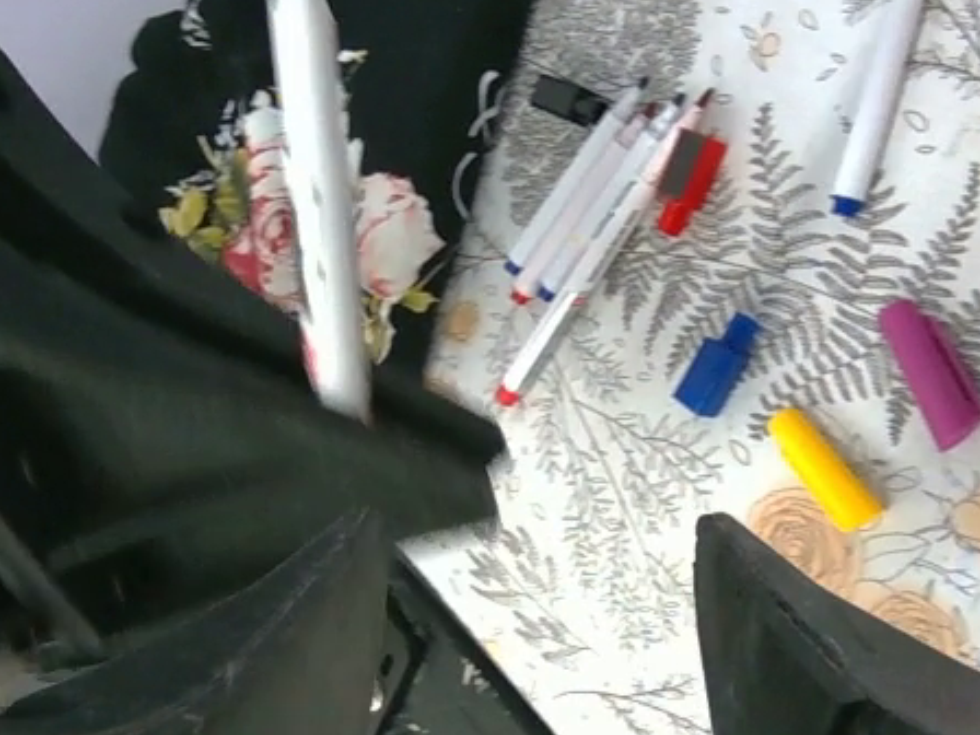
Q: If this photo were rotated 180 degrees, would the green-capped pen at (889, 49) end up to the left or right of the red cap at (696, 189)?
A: left
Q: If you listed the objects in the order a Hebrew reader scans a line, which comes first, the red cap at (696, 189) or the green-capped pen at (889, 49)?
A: the green-capped pen
